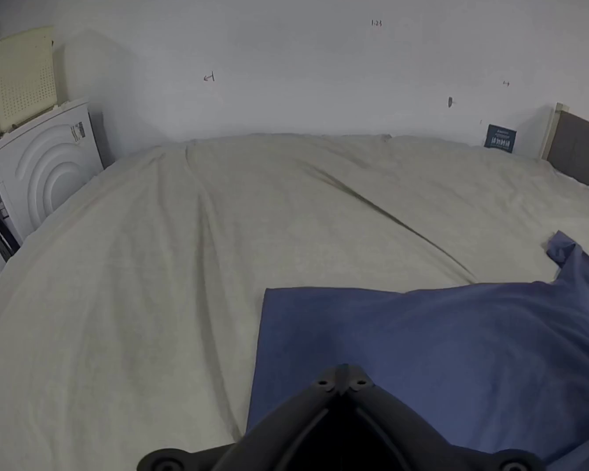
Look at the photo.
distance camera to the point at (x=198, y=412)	0.181 metres
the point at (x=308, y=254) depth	0.335 metres
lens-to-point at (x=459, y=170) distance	0.577 metres
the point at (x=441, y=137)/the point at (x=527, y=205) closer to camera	The point at (x=527, y=205)
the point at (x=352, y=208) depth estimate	0.419 metres
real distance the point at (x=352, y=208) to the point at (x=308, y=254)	0.136 metres
